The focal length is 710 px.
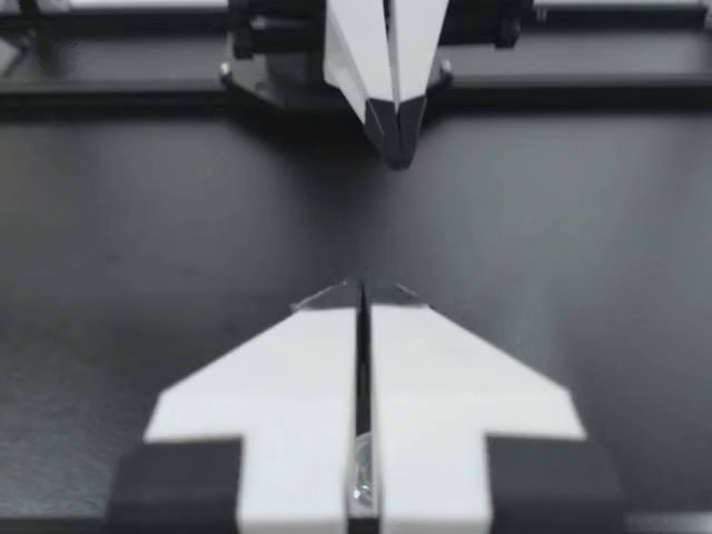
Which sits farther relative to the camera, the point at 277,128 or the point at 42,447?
the point at 277,128

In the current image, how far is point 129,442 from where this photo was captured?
0.341m

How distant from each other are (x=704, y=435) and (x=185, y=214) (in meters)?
0.325

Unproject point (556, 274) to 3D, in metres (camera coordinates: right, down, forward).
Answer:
(0.121, -0.002, 0.421)

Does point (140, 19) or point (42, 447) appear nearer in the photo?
point (42, 447)

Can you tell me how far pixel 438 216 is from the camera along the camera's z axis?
1.505ft

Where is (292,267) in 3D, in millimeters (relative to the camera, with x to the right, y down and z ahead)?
(-37, -6, 425)

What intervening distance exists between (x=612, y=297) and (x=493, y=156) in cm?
14.6

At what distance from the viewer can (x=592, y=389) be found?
14.39 inches

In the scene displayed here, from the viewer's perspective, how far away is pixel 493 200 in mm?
469

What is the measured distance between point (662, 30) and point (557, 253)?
0.993 feet

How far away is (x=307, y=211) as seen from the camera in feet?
1.514

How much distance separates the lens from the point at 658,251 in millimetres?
428

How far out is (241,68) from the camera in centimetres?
52.9

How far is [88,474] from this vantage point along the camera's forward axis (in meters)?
0.329

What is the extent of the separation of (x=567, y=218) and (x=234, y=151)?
0.774ft

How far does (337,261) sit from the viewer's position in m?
0.429

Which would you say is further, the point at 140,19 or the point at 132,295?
the point at 140,19

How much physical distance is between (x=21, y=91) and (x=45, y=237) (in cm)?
16.2

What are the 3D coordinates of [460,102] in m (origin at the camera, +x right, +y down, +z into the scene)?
(0.082, -0.135, 0.546)

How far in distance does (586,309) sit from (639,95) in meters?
0.230
